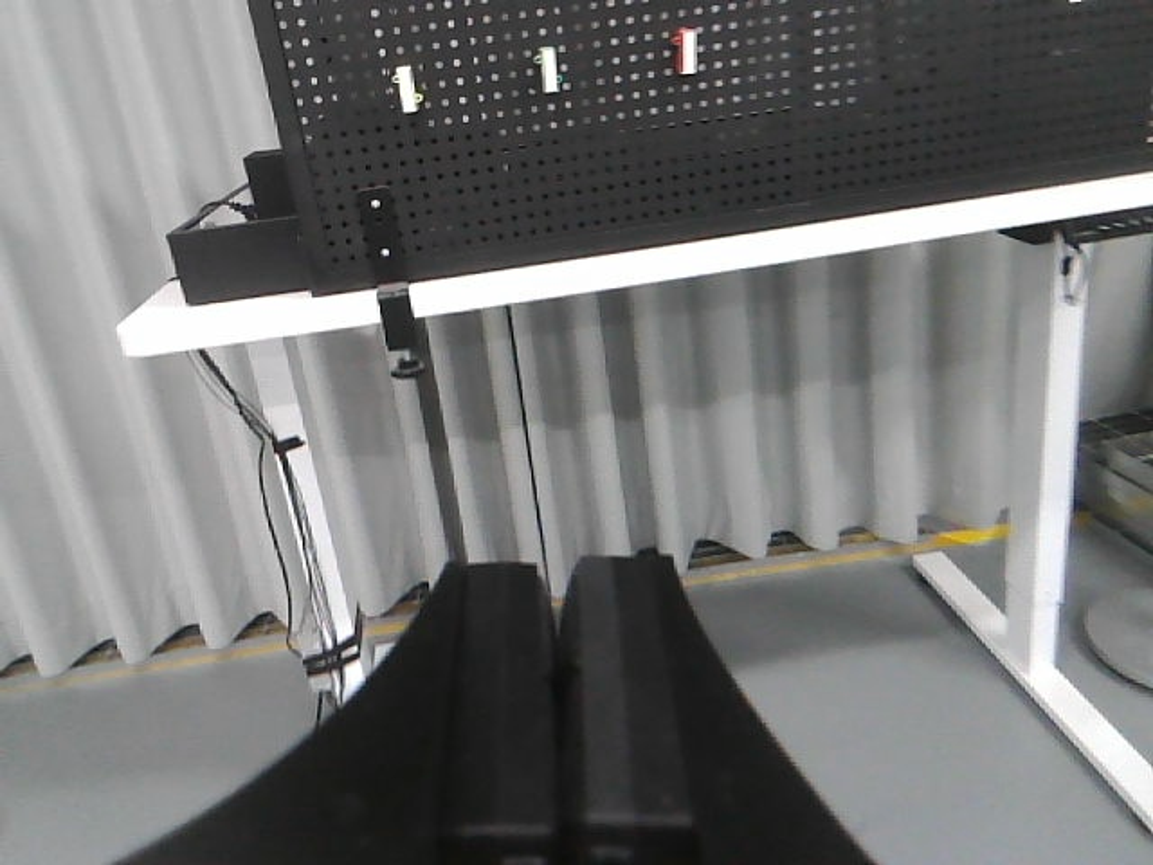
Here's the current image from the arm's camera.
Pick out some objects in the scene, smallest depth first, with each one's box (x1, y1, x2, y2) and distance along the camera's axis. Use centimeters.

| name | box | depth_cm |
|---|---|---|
| white pegboard hook | [393, 65, 425, 114] | 78.5 |
| white pegboard hook | [533, 47, 560, 94] | 78.6 |
| red pegboard hook | [670, 27, 701, 76] | 79.4 |
| black pegboard | [249, 0, 1153, 292] | 81.9 |
| black box | [168, 151, 310, 305] | 86.1 |
| grey curtain | [0, 0, 1151, 674] | 170.3 |

